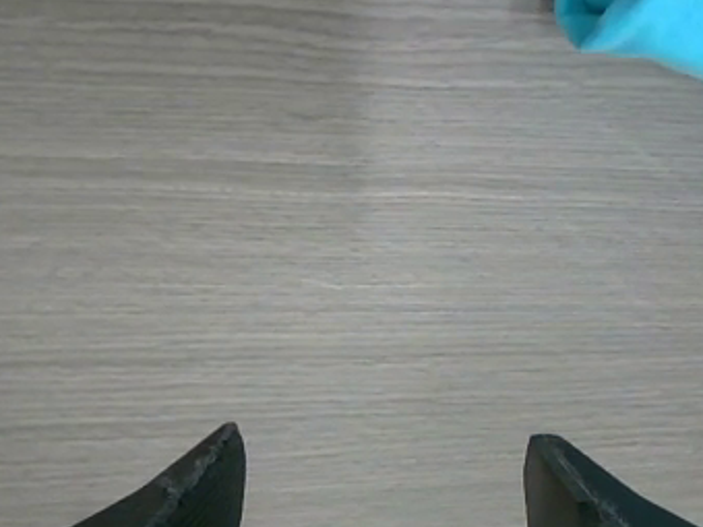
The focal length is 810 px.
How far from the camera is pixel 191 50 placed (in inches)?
9.70

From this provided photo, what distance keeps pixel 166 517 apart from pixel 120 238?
0.178 metres

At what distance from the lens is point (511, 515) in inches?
12.95

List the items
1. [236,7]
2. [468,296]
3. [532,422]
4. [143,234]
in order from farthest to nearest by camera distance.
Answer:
[532,422] → [468,296] → [143,234] → [236,7]

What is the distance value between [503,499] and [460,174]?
140mm

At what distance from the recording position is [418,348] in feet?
0.961

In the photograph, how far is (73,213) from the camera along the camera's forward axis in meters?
0.259

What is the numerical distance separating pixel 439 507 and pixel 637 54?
188mm

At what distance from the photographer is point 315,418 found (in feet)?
0.979

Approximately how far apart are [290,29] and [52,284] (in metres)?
0.110

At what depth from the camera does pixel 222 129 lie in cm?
25.6

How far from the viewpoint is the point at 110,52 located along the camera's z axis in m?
0.244

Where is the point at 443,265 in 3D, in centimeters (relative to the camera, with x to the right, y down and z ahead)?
(3.2, 0.1, 28.2)

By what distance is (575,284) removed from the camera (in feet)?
0.958

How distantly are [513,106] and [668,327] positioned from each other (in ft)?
0.361

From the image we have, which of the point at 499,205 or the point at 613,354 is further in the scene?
the point at 613,354

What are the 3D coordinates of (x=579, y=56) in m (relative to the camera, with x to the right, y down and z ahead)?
(0.073, -0.066, 0.261)

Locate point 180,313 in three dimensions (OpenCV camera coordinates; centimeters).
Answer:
(-5.7, 1.7, 27.6)

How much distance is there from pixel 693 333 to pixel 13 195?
24.5 cm

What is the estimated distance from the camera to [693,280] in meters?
0.298

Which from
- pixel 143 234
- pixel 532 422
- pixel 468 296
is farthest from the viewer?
pixel 532 422

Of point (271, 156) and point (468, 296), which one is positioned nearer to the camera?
point (271, 156)

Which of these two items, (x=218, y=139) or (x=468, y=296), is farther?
(x=468, y=296)
